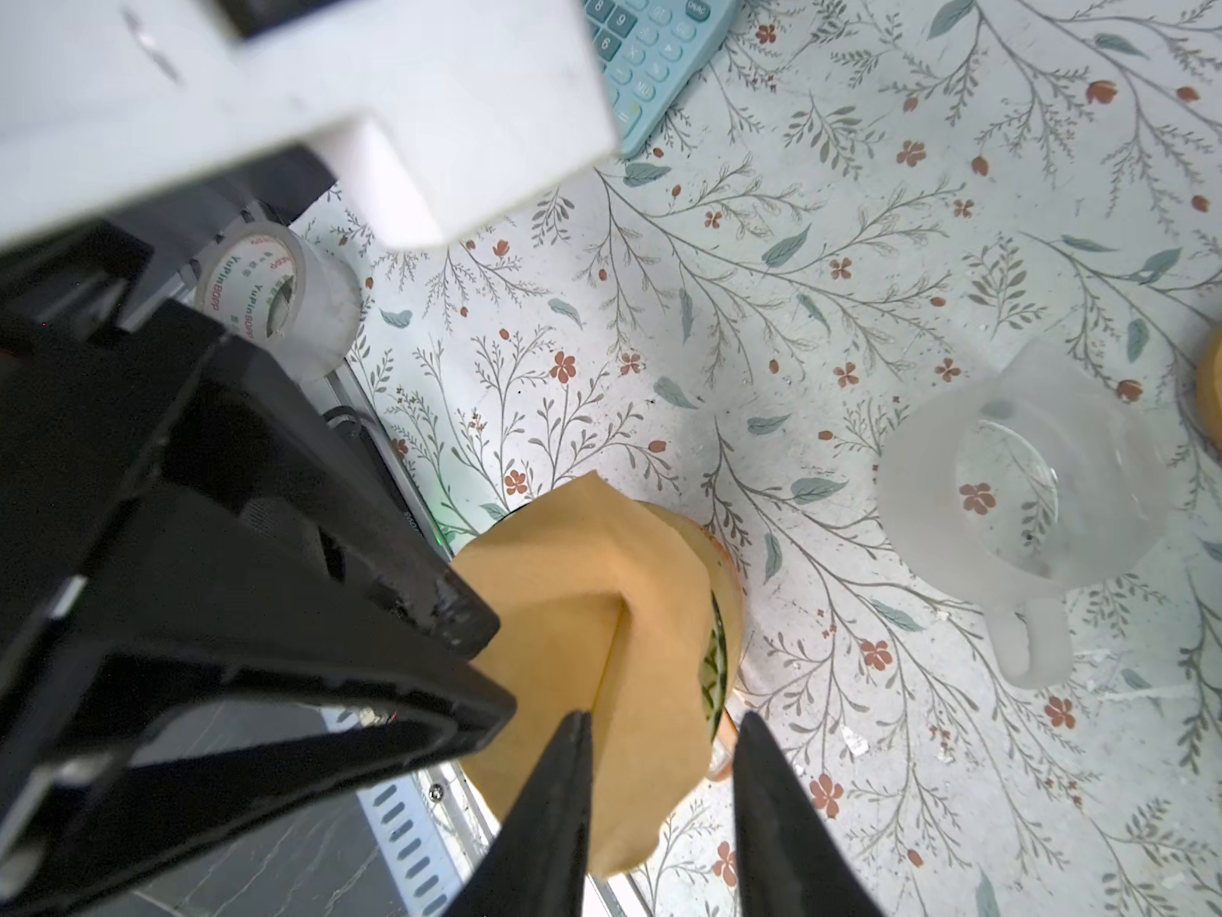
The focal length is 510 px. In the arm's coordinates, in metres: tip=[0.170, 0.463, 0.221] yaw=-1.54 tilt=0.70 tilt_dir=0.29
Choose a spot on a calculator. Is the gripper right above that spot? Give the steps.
Calculator: pixel (656, 40)
Where the gripper would land: (699, 677)
Gap right in the image ~ -0.036 m
Gap up in the image ~ 0.345 m
Image right, in the arm's axes = (cos(yaw), sin(yaw)) = (cos(-1.54), sin(-1.54)) = (0.031, -1.000)
Image up, in the arm's axes = (-sin(yaw), cos(yaw)) = (1.000, 0.031)
Move = gap right * image right + gap up * image up = -0.036 * (0.031, -1.000) + 0.345 * (1.000, 0.031) = (0.344, 0.047) m
Target = tip + move = (0.170, 0.463) + (0.344, 0.047) = (0.514, 0.510) m
Length of the move = sqrt(0.344**2 + 0.047**2) = 0.347 m
Lined up (within 0.02 m)? 0.347 >= 0.02, so no
